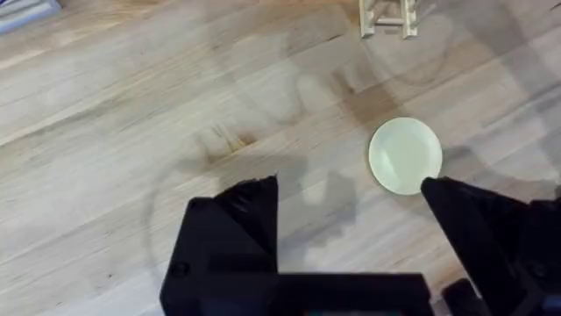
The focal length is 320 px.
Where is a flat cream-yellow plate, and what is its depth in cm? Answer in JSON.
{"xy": [403, 155], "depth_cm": 47.7}
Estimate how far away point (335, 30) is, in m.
0.482
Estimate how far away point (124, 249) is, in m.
0.421
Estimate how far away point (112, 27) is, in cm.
44.0
